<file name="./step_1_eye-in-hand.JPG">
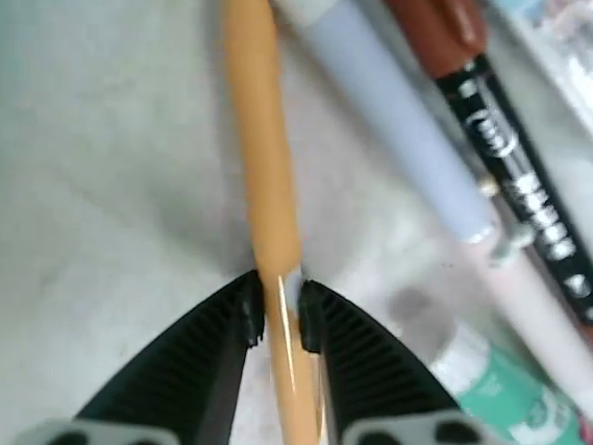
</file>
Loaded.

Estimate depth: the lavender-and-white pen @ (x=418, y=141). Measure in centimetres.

11 cm

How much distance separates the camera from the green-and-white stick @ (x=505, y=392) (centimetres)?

13 cm

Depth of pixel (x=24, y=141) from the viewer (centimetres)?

11 cm

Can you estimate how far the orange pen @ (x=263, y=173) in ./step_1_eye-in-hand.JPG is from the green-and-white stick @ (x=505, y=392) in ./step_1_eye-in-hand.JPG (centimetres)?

9 cm

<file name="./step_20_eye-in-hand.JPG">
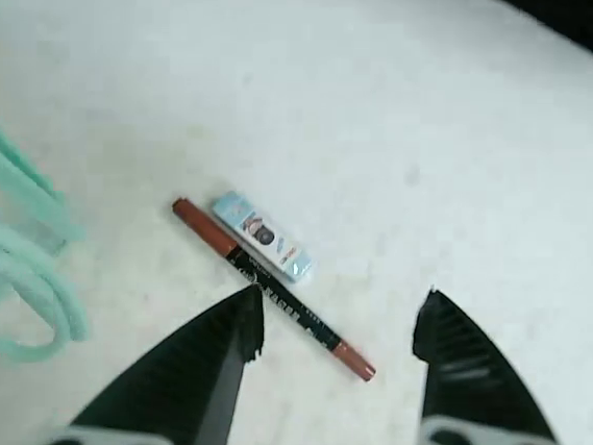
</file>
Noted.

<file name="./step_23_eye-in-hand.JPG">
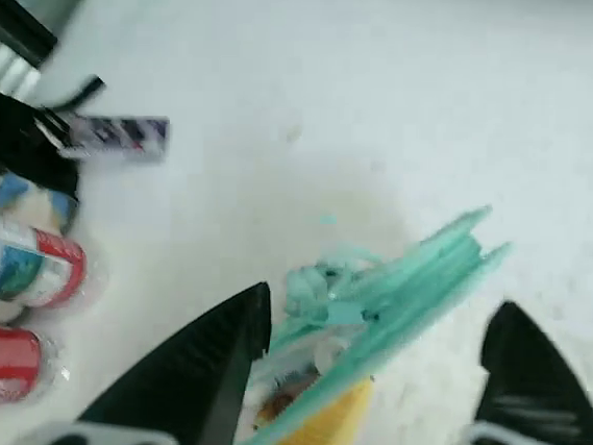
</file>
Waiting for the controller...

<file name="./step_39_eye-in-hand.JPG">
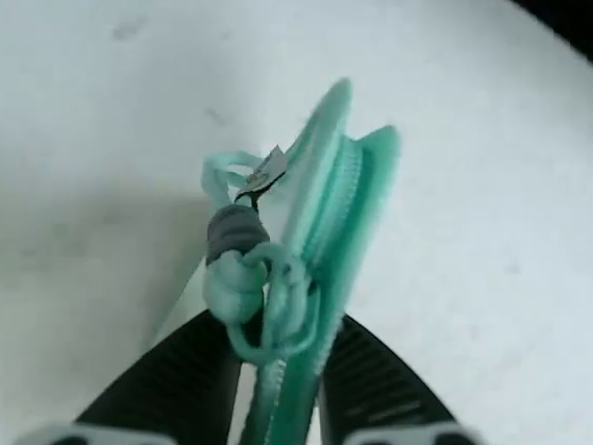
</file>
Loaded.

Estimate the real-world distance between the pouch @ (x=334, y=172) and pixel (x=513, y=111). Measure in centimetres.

28 cm

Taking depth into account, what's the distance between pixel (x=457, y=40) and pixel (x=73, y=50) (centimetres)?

27 cm

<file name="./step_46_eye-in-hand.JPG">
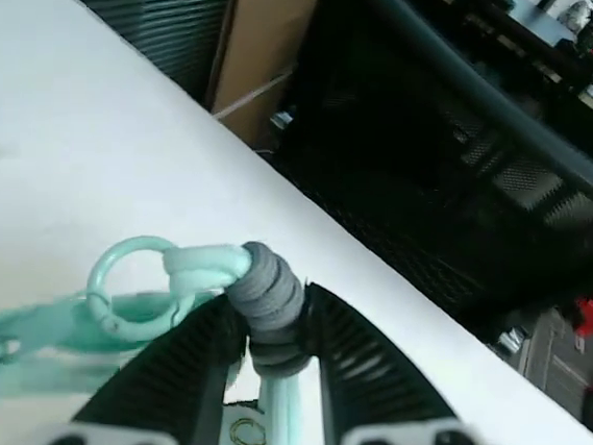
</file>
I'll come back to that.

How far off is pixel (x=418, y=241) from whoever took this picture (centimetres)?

61 cm

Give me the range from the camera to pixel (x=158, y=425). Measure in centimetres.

8 cm

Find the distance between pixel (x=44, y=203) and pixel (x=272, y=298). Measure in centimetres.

29 cm

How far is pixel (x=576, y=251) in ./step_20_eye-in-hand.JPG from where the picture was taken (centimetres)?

29 cm

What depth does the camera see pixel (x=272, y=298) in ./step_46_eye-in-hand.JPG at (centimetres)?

12 cm

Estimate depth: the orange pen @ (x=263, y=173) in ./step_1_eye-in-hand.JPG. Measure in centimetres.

11 cm

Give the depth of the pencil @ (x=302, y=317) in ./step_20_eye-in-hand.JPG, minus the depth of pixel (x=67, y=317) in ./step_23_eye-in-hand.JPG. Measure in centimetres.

-18 cm

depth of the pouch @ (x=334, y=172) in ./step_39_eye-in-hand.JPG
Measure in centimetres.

12 cm

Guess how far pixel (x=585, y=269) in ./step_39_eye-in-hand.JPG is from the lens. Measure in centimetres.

33 cm

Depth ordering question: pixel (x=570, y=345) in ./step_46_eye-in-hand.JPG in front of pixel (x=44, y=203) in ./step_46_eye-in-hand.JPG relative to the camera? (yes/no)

No

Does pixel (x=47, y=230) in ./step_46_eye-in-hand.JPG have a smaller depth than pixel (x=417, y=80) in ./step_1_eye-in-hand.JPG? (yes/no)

No

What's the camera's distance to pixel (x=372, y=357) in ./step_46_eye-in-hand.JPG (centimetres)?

10 cm

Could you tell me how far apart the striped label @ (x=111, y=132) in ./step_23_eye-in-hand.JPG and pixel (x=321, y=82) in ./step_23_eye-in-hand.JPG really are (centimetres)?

21 cm

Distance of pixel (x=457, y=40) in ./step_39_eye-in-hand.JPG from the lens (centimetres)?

35 cm

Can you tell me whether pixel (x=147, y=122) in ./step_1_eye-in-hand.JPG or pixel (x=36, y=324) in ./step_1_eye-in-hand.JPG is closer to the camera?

Pixel (x=147, y=122) in ./step_1_eye-in-hand.JPG

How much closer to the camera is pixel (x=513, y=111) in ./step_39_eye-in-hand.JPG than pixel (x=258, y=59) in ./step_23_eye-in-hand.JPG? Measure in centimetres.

12 cm

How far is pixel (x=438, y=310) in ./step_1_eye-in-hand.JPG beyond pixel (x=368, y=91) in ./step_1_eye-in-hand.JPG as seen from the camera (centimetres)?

3 cm

